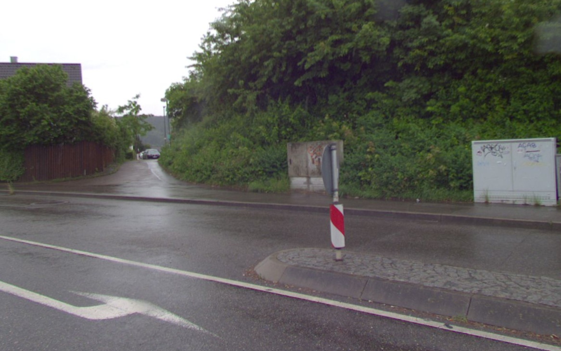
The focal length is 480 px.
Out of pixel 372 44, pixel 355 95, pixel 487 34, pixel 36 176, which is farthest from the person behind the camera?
pixel 36 176

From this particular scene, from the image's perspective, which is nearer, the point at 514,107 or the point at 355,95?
the point at 514,107

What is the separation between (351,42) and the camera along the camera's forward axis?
16277 millimetres

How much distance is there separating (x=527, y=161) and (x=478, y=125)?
3.73m

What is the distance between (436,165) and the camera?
13191mm

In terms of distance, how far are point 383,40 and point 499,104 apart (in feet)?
13.5

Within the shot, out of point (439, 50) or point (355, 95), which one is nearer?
point (439, 50)

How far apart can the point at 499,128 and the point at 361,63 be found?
485cm

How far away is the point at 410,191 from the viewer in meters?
13.3

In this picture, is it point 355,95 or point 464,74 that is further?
point 355,95

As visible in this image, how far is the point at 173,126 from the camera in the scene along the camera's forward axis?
111 feet

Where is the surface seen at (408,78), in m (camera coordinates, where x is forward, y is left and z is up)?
(16.32, -4.33, 3.22)

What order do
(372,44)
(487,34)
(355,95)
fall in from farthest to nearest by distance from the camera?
(355,95), (372,44), (487,34)

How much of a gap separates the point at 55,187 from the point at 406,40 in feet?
51.5

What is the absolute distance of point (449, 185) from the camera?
13.0m

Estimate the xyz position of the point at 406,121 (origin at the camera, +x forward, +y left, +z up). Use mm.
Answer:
(15269, -3982, 1671)

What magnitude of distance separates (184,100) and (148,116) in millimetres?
18183

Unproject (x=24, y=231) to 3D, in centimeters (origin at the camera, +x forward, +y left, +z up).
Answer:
(952, 514, -108)

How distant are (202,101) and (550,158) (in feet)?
72.5

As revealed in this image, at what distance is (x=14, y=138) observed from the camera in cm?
2181

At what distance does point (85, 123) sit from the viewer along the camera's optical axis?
23.0m

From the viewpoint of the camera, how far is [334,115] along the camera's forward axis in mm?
17049

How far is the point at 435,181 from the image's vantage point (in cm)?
1306
